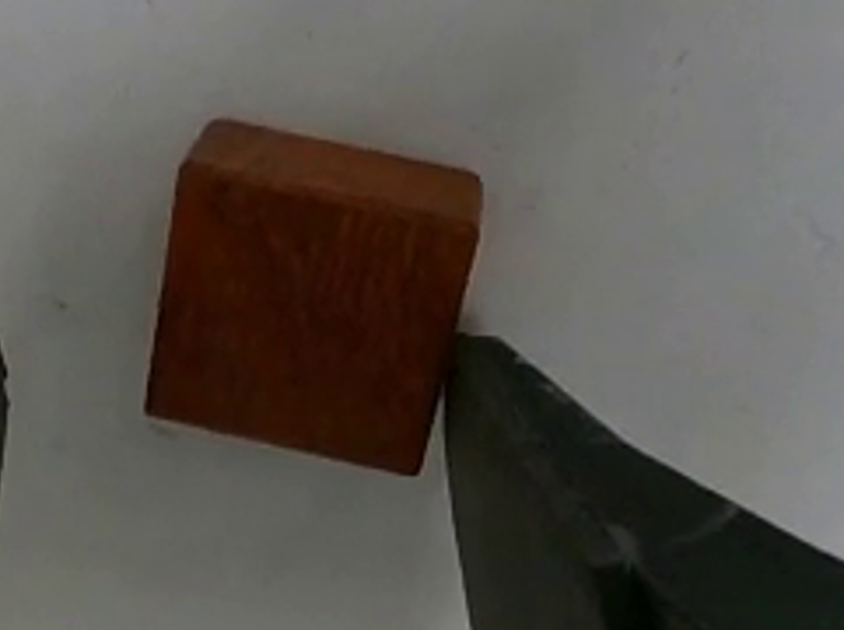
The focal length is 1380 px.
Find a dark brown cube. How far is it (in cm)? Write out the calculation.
Position in the image: (320, 257)
Opposite edges: (275, 441), (342, 144)
Size in pixels = sqrt((342 - 275)^2 + (441 - 144)^2) = 304 px
True size: about 3.1 cm
Depth = focal length * true size / size in pixels = 1380 * 3.1 / 304 = 14.1 cm
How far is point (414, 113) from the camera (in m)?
0.14
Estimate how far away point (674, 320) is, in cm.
14.4
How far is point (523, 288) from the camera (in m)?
0.15
